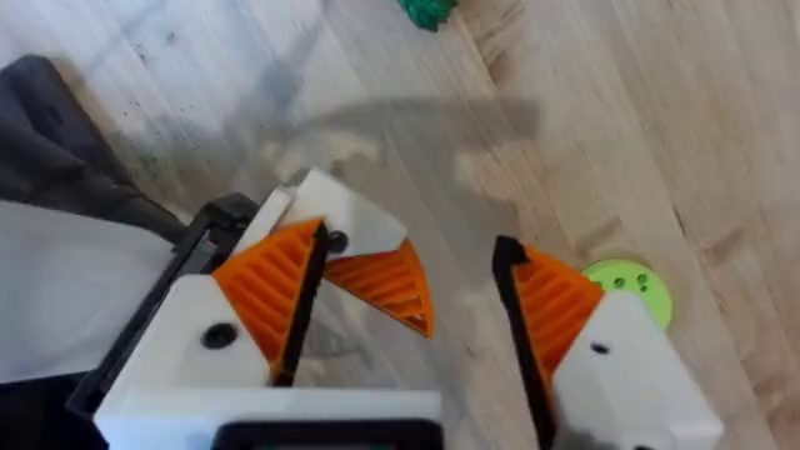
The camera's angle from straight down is 13 degrees.
